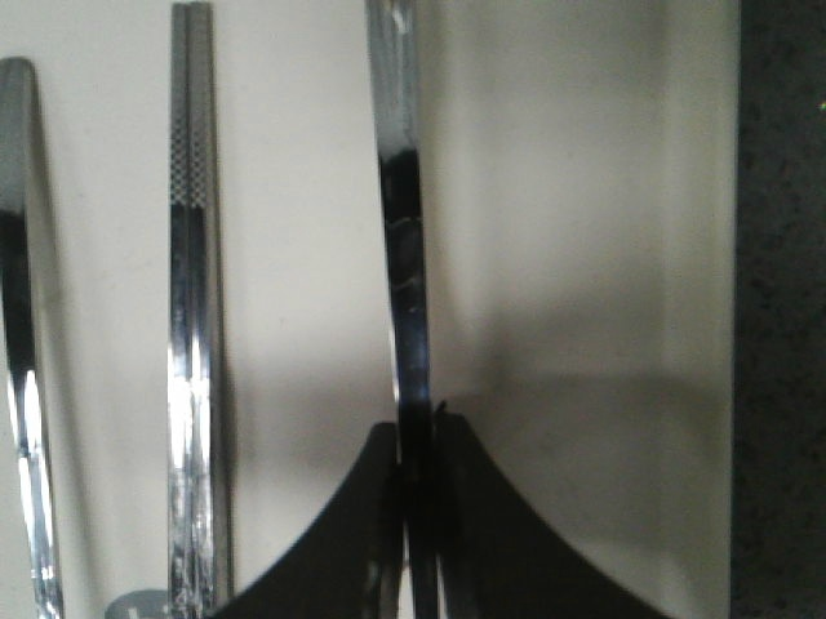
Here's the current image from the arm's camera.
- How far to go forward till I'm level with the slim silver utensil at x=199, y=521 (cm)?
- Still 1.5 centimetres.
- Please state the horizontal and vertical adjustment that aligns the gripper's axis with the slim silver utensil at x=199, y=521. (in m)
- Shift 0.049 metres to the left and 0.025 metres down.
